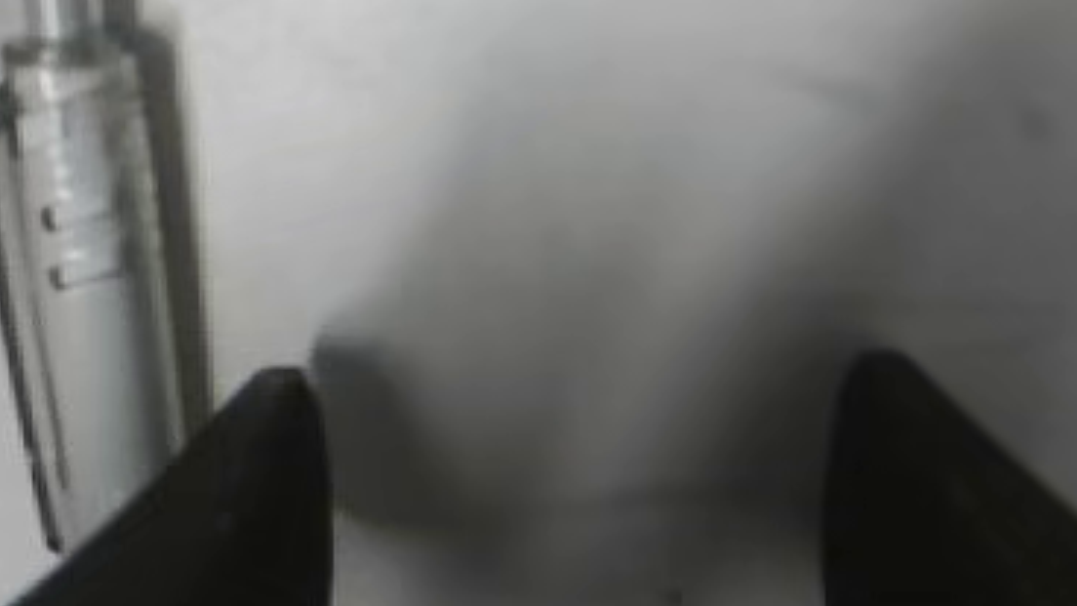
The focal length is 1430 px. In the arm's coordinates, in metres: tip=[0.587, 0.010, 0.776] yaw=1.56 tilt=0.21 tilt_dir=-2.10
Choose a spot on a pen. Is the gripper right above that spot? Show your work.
Pen: at (65, 141)
Going straight down, the gripper lands at: (580, 478)
Gap right in the picture ≈ -0.038 m
Gap up in the picture ≈ 0.031 m
Picture right, in the arm's axes = (cos(yaw), sin(yaw)) = (cos(1.56), sin(1.56)) = (0.011, 1.000)
Picture up, in the arm's axes = (-sin(yaw), cos(yaw)) = (-1.000, 0.011)
Move = gap right × picture right + gap up × picture up = -0.038 × (0.011, 1.000) + 0.031 × (-1.000, 0.011) = (-0.031, -0.038) m
Goal = tip + move = (0.587, 0.010) + (-0.031, -0.038) = (0.556, -0.028) m
Distance to move = √((-0.031)² + (-0.038)²) = 0.049 m
Lined up (within 0.02 m)? 0.049 ≥ 0.02, so no
